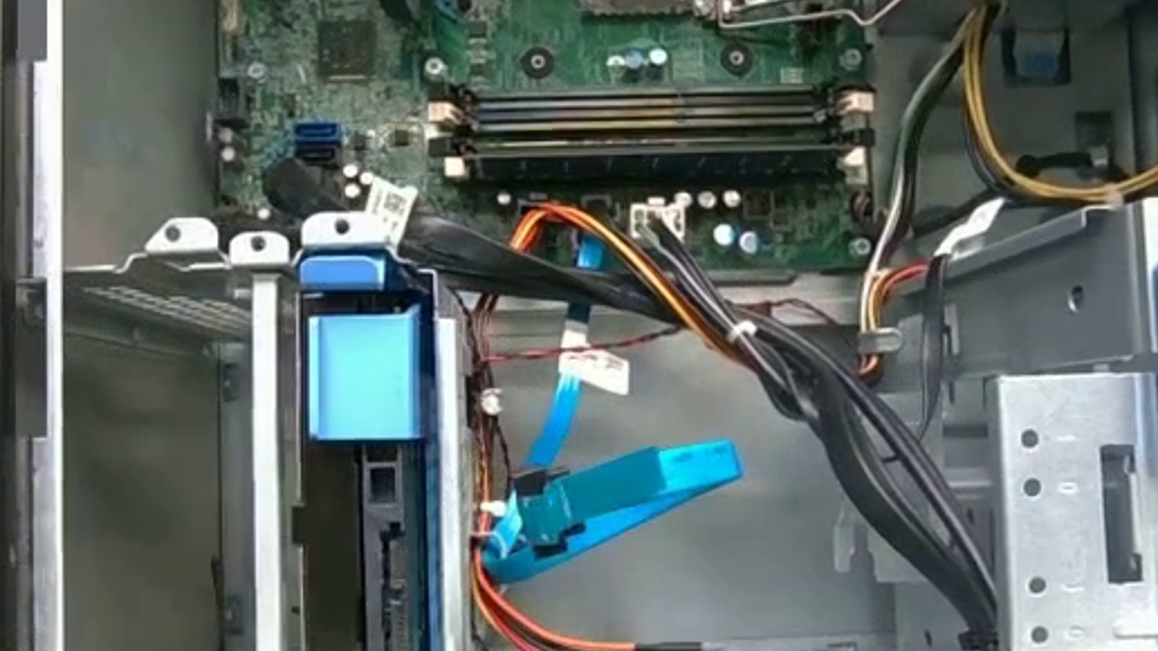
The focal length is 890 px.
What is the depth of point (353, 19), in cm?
33.2
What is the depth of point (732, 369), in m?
0.348
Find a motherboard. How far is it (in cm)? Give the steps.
Position in the image: (474, 19)
Edges: (221, 53), (869, 53)
Span in pixels = 869 - 221 = 648 px
Physical span: about 24.3 cm
Distance = focal length * physical span / span in pixels = 890 * 24.3 / 648 = 33.4 cm
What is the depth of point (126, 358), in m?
0.263
